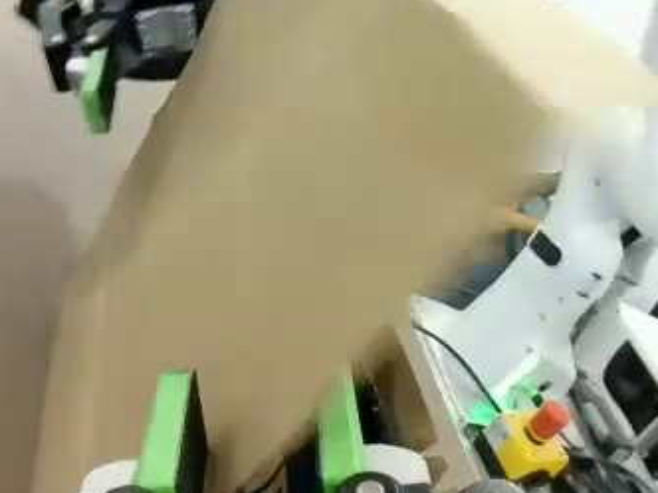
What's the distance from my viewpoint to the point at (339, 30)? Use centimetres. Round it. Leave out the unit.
16

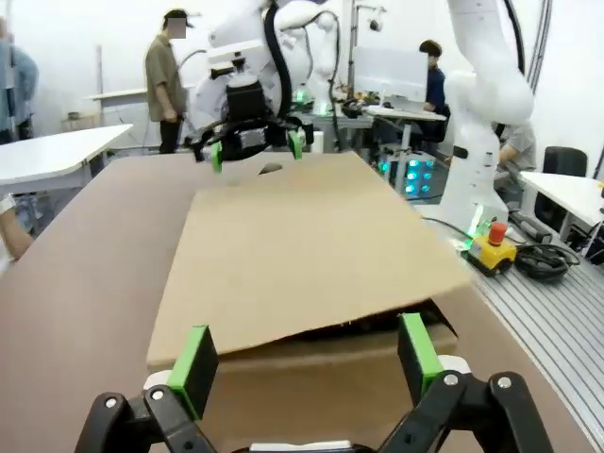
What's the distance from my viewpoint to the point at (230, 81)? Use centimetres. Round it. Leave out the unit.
43

